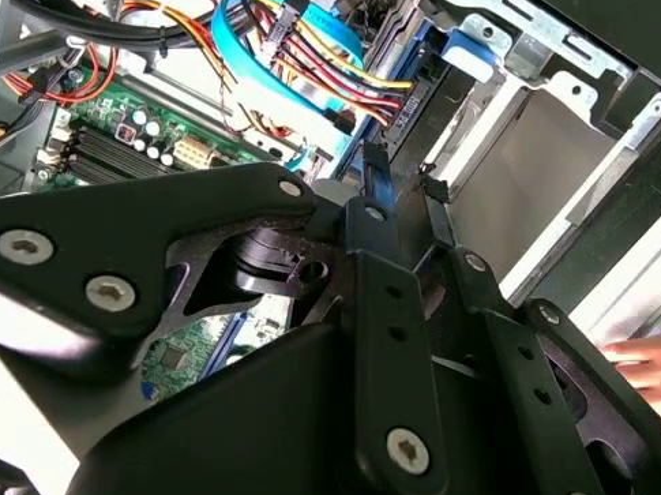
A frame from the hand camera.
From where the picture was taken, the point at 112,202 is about 8.4 cm away.
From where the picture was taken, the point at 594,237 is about 18.1 cm away.
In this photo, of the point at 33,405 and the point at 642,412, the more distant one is the point at 642,412.
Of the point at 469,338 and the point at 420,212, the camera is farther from the point at 420,212.
